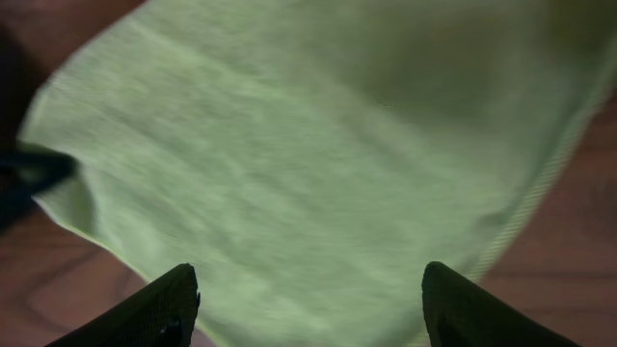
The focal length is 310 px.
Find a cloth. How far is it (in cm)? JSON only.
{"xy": [320, 144], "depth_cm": 19.6}
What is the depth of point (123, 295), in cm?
23.8
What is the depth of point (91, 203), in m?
0.24
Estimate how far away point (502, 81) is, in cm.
17.1
